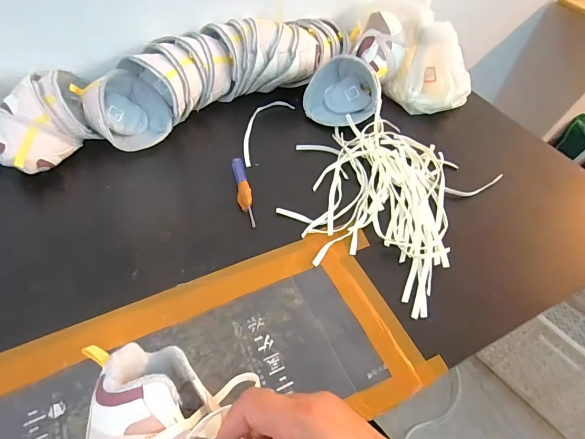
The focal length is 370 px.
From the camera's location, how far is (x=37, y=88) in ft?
1.625

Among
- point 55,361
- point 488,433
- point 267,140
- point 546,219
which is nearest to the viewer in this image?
point 55,361

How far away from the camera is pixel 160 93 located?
0.591 metres

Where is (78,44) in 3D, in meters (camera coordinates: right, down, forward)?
(-0.336, -0.276, 0.581)

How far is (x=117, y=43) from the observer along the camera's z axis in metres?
0.611

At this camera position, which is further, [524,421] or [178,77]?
[524,421]

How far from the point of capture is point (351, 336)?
0.389 m

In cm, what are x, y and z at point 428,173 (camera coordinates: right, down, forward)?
(19.7, -6.6, 54.1)

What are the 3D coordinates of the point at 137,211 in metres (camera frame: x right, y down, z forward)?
(-0.232, -0.011, 0.554)

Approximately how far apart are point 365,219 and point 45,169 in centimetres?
43.7

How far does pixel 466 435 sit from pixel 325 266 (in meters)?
0.917

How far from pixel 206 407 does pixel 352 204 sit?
1.007 feet

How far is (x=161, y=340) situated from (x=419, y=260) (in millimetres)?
304

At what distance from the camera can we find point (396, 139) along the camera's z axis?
574mm

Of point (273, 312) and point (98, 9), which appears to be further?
point (98, 9)

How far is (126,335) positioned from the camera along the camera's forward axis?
377 millimetres

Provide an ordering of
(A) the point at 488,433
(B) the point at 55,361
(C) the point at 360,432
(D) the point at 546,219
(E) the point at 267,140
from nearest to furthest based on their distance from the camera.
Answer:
(C) the point at 360,432 < (B) the point at 55,361 < (D) the point at 546,219 < (E) the point at 267,140 < (A) the point at 488,433

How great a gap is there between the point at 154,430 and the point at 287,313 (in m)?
0.181

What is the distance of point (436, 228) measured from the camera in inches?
18.99

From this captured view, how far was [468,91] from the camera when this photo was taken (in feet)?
2.139

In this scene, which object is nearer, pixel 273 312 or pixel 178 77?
pixel 273 312

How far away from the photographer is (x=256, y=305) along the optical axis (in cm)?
40.5

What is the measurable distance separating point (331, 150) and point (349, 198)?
0.096m
